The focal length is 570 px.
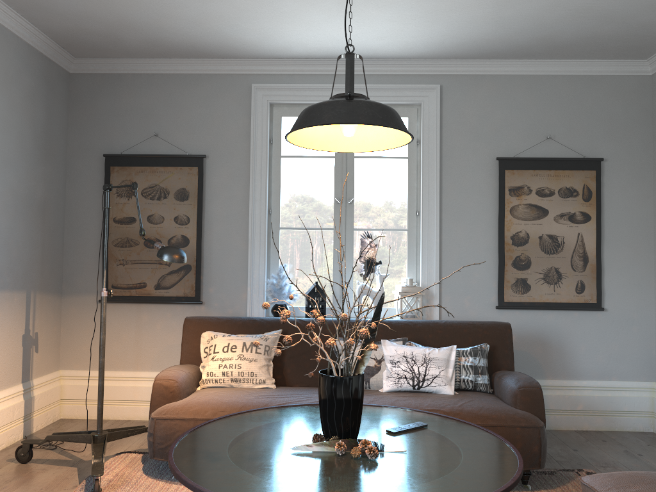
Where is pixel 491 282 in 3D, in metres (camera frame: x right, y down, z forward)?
(1.22, 0.30, 4.26)

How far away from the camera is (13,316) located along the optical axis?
3.72m

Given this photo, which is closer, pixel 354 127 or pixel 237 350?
pixel 354 127

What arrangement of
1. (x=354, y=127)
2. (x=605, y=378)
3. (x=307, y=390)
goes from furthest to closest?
(x=605, y=378) → (x=307, y=390) → (x=354, y=127)

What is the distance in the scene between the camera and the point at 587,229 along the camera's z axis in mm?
4220

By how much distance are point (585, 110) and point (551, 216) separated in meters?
0.86

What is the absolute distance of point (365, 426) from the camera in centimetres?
243

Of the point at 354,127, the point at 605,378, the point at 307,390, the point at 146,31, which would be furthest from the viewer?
the point at 605,378

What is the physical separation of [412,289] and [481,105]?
151 centimetres

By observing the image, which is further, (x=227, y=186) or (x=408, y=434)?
(x=227, y=186)

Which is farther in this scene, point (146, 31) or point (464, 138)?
point (464, 138)

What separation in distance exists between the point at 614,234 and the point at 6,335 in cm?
430

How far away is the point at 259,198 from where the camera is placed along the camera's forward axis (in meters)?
4.33

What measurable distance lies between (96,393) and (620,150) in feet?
14.3

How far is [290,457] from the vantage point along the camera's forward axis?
2012 millimetres

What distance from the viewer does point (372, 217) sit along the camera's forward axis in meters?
4.36

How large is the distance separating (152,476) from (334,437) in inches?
56.0

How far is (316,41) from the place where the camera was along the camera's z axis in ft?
13.0

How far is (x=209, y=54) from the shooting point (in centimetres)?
424

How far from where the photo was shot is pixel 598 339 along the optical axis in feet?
13.8

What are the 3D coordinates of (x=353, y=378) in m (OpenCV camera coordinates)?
(0.09, 0.51, 2.13)

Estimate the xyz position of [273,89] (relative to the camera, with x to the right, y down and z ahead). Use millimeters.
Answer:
(-420, -1173, 4356)

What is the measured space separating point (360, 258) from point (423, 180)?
2.50ft
